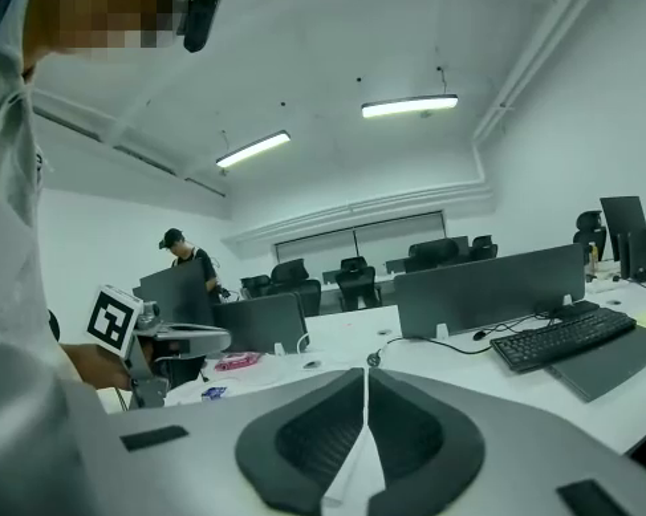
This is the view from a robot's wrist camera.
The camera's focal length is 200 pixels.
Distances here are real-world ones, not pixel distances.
From the spot at (527, 255) to the spot at (503, 246) it is 10.9 ft.
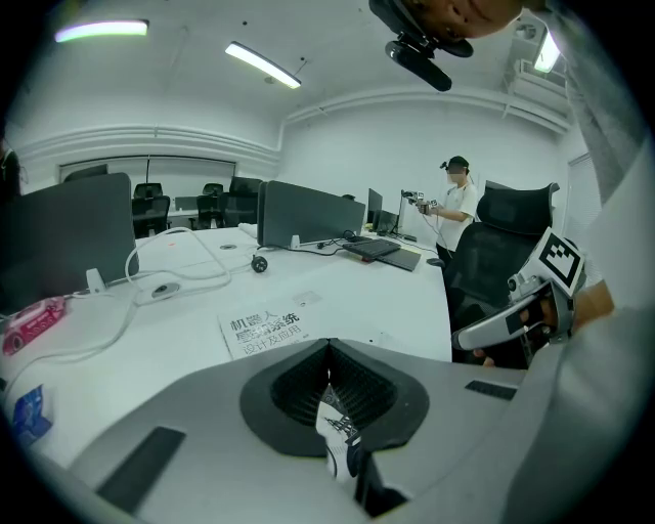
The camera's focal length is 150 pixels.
From the spot at (280, 223) to the spot at (377, 180) it is 7.4 ft.
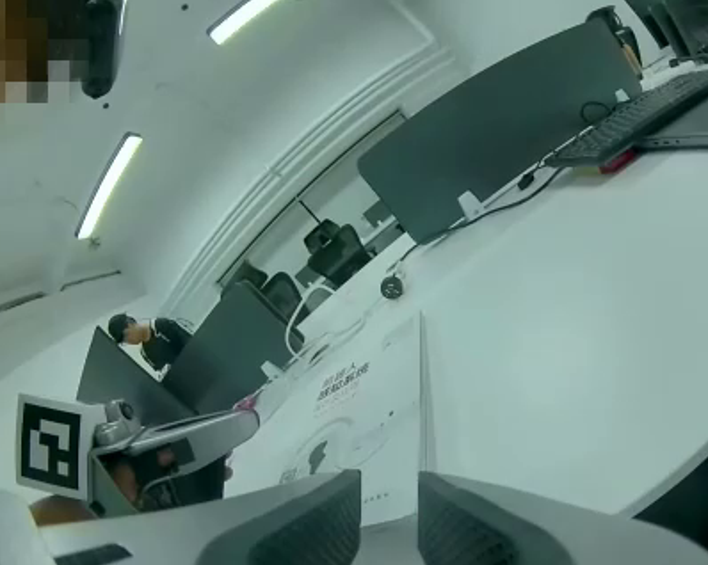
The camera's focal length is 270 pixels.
From the spot at (258, 153) to the spot at (452, 336) it is 11.4 ft.
